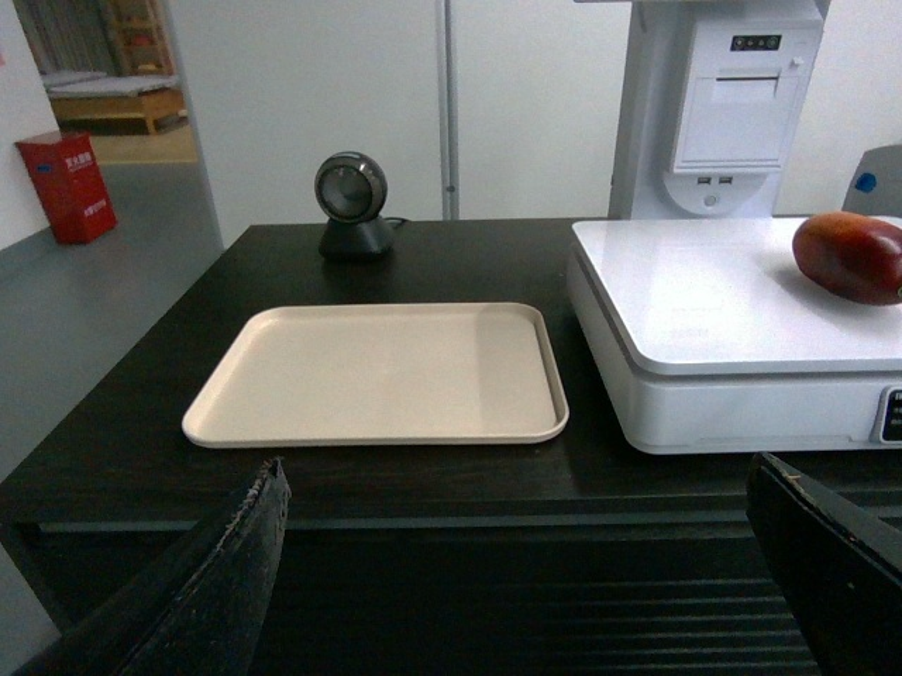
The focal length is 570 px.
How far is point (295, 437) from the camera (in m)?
0.43
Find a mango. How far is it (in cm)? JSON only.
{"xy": [851, 257], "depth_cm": 40.2}
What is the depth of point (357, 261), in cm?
74.8
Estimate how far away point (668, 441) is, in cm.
38.4
